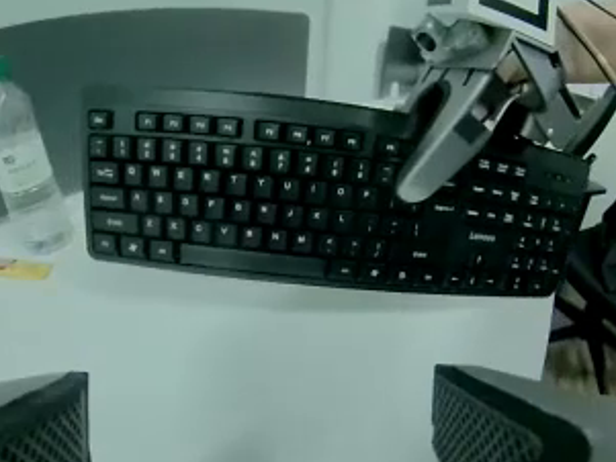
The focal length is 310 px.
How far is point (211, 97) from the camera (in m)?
0.203
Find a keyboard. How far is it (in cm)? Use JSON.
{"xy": [226, 182], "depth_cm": 21.3}
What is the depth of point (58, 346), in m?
0.223
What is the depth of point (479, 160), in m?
0.207
